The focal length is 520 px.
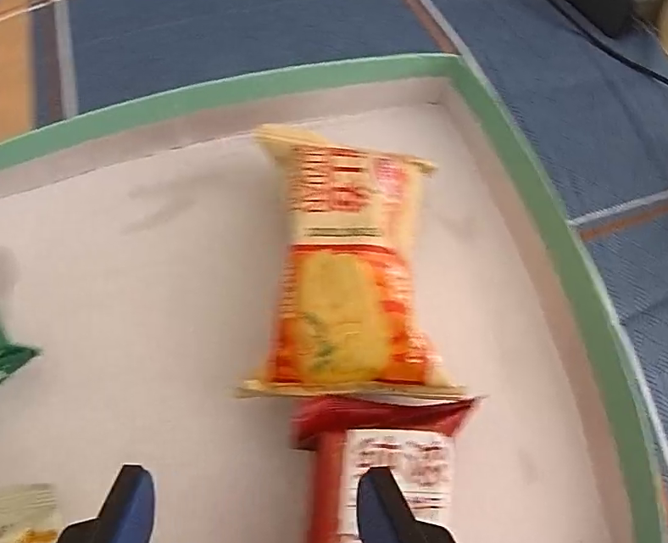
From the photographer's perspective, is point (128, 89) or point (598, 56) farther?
point (598, 56)

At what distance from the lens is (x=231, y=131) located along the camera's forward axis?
0.711 ft

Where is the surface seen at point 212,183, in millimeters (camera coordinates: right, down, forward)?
(-49, -36, 207)

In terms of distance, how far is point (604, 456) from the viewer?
0.169m

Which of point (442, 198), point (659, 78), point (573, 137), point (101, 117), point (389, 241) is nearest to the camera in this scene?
point (389, 241)

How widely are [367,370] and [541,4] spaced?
29.2 cm

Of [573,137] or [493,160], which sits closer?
[493,160]

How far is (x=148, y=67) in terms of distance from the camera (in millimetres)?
234

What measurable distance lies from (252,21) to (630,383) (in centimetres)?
24.2

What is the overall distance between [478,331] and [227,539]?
11.7 centimetres

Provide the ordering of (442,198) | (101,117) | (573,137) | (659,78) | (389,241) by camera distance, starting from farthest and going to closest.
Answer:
(659,78), (573,137), (442,198), (101,117), (389,241)

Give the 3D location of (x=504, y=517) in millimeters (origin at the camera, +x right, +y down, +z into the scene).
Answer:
(63, 83, 163)

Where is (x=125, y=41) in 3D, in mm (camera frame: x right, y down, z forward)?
(-104, -126, 242)

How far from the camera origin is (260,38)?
24.9cm

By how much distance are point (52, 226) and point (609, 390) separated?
22.7 centimetres

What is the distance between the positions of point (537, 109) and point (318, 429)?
0.202m

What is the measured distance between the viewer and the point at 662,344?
20.2 centimetres

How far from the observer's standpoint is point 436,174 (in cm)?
22.1

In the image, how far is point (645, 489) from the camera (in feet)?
0.490

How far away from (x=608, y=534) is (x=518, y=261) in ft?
0.377

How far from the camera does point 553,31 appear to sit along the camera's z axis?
0.288 meters

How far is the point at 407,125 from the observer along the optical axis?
23.1 cm
